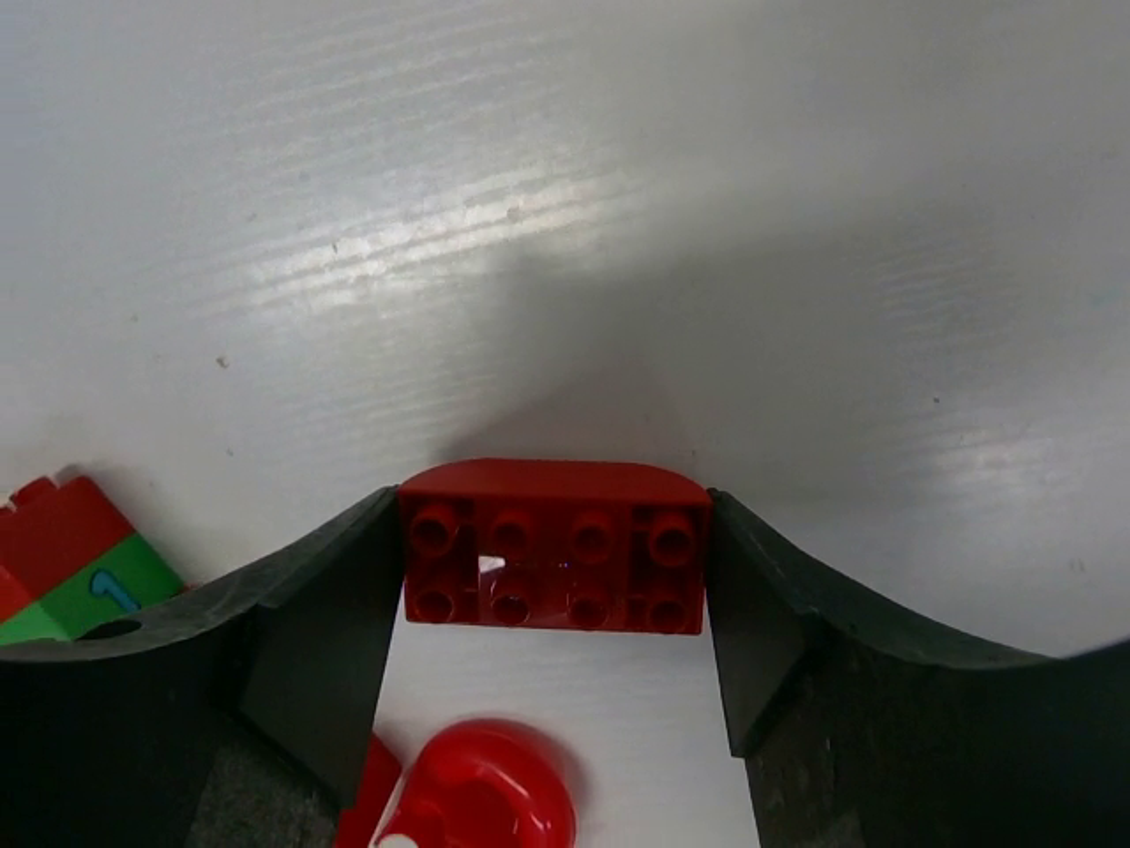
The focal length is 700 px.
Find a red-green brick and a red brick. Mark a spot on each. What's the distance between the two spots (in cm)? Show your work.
Red-green brick: pixel (71, 566), depth ≈ 15.9 cm
Red brick: pixel (551, 566), depth ≈ 13.8 cm
Offset in the image plane ≈ 11.2 cm
Depth offset = 15.9 − 13.8 = 2.1 cm
Total distance = √(offset in the image plane² + depth offset²) = √(11.2² + 2.1²) = 11.4 cm
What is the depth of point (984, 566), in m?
0.154
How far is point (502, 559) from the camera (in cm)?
13.8
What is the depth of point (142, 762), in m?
0.061
